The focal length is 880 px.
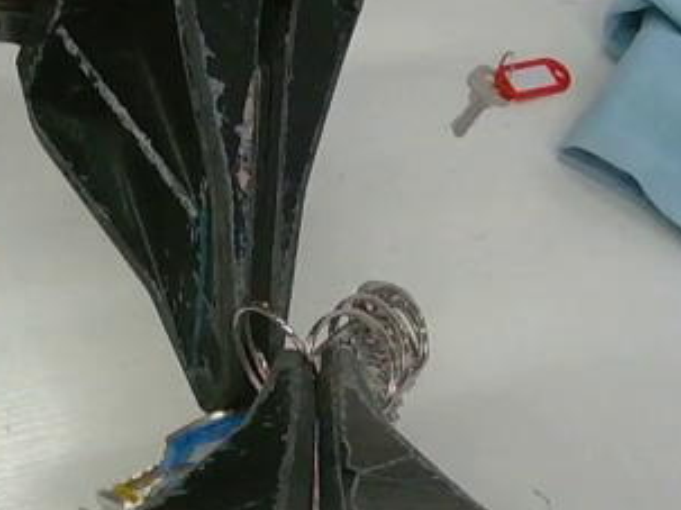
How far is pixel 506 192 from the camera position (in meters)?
0.43

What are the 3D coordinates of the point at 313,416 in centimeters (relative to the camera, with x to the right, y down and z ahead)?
(-0.3, 2.1, 11.3)

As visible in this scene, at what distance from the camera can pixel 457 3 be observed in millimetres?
488

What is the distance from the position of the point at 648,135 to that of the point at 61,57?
33.3cm

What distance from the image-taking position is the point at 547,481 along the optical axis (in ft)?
1.18

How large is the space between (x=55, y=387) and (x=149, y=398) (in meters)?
0.04

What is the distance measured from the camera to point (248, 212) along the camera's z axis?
0.15 meters

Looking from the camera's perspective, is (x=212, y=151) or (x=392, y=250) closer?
(x=212, y=151)

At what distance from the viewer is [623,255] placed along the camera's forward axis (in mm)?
428

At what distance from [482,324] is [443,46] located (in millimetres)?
162

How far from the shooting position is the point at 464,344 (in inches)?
14.99

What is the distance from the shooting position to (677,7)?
17.86 inches

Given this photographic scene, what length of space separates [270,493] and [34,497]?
0.25 meters

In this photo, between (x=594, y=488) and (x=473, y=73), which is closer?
(x=594, y=488)

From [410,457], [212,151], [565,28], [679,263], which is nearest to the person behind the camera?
[410,457]

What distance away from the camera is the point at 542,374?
0.38 m

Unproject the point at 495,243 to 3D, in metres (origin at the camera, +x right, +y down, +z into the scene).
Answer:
(0.072, -0.005, 0.412)

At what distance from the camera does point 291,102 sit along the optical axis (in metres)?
0.15

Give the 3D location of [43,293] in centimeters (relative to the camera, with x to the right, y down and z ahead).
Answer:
(-11.7, 1.5, 34.5)

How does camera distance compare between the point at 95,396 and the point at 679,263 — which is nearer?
the point at 95,396

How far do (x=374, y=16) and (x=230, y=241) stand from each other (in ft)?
1.12

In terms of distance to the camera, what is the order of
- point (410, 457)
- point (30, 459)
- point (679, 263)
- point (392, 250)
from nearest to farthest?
1. point (410, 457)
2. point (30, 459)
3. point (392, 250)
4. point (679, 263)

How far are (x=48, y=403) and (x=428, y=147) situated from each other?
0.703 feet
